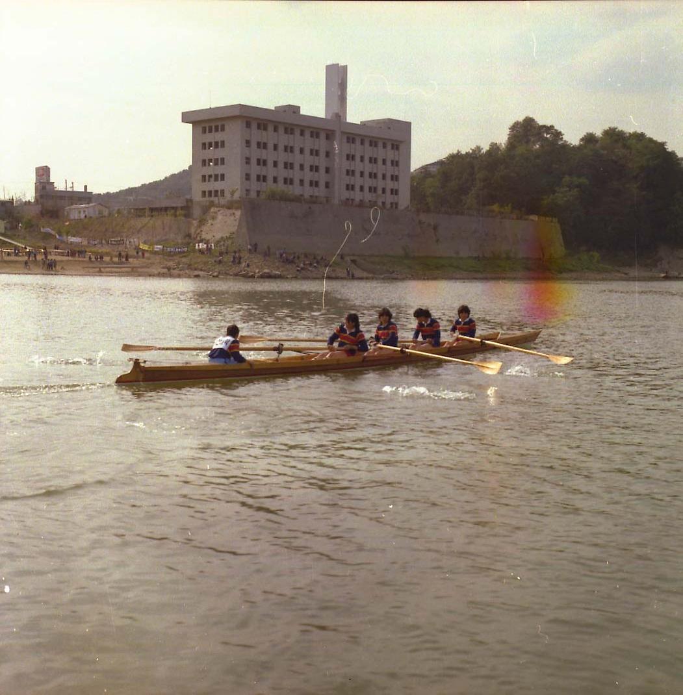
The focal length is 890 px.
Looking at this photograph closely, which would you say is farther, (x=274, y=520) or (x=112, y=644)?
(x=274, y=520)

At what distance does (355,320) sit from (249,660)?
1357 centimetres

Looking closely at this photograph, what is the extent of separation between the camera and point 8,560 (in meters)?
7.91

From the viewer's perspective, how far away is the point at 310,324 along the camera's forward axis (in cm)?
3378

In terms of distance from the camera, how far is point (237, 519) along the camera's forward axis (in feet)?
30.1

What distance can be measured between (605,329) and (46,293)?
28958 mm

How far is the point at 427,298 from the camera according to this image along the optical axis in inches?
2178

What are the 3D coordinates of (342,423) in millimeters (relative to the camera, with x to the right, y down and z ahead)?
(21, 1242, 14555)

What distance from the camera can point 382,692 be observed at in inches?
235

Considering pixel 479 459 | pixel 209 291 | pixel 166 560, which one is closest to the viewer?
pixel 166 560

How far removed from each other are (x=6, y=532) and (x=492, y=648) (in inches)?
190

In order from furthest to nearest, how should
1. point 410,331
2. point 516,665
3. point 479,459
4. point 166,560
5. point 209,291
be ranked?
point 209,291 → point 410,331 → point 479,459 → point 166,560 → point 516,665

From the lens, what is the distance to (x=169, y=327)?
30.9 meters

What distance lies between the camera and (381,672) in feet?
20.3

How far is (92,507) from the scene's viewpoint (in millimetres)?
9539

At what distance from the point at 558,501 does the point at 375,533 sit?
7.96 ft

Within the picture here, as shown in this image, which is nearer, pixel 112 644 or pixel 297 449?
pixel 112 644

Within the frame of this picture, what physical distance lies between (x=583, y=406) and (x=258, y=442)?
672 cm

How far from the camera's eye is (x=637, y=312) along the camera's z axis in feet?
157

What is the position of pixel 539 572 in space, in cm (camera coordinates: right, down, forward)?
(175, 199, 791)

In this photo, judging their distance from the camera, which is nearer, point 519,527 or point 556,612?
point 556,612

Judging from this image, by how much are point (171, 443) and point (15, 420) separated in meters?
3.05

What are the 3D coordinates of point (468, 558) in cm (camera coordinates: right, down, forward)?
(117, 194, 823)
